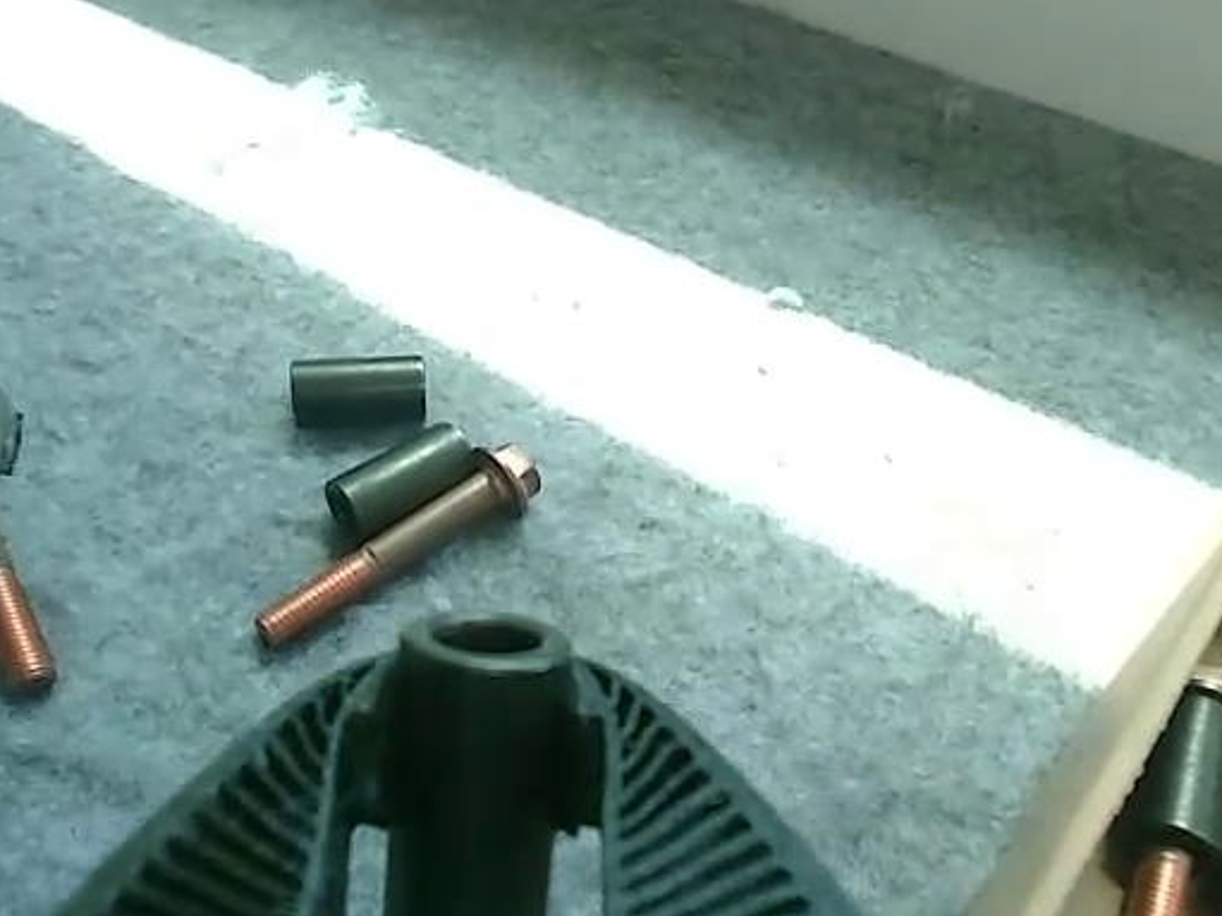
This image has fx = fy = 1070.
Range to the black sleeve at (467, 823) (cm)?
12 centimeters.

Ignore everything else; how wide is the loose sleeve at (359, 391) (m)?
0.02 meters.

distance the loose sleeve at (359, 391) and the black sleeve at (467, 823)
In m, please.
0.17 meters.

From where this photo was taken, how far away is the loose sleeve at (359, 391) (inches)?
11 inches.

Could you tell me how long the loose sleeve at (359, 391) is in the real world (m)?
0.03 meters.

